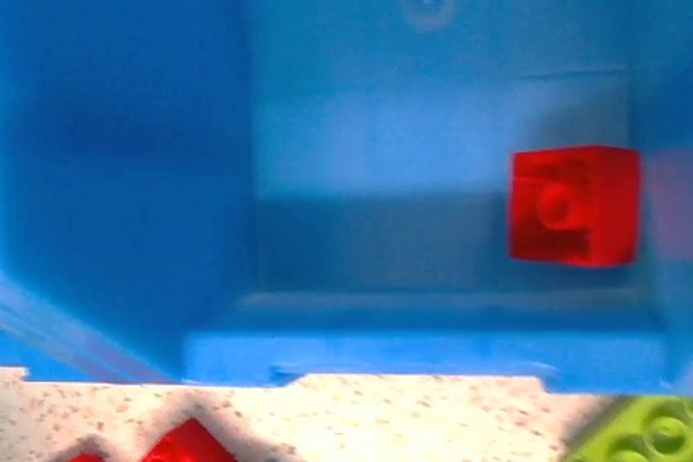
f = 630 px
Input: If I poke the green lego at x=658, y=440 on its left side, will it slide toward the centre of the photo?
A: no
B: yes
Output: A
Input: Would a person facing the camera need to reach to their right to get the red lego at x=573, y=194?
A: yes
B: no
Output: B
